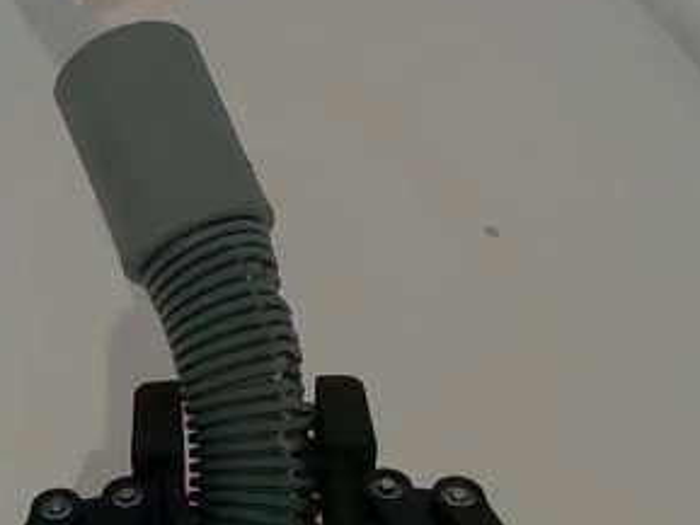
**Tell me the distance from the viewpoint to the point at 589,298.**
around 10.9 inches

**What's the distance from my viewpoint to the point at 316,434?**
around 6.2 inches

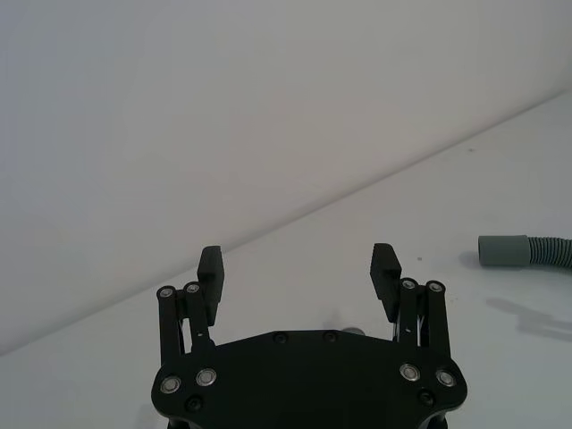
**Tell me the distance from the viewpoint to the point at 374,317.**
around 12.3 inches

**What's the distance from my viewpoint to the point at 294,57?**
around 15.2 inches

